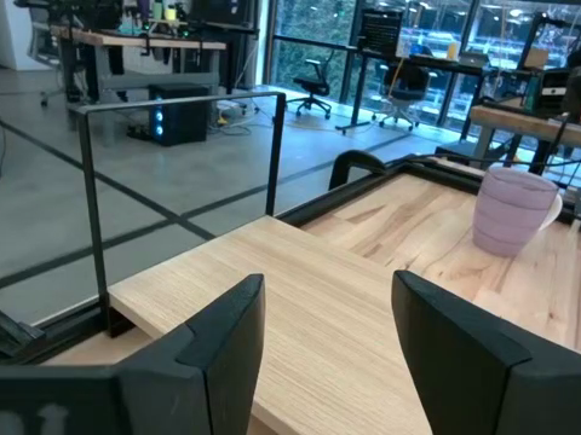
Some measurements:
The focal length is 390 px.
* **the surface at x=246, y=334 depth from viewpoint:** 8.0 cm.
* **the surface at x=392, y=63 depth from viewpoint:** 439.5 cm.
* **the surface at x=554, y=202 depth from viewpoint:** 50.3 cm.
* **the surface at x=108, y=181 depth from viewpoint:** 265.5 cm.
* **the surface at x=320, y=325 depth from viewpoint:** 29.7 cm.
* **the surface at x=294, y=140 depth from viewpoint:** 411.8 cm.
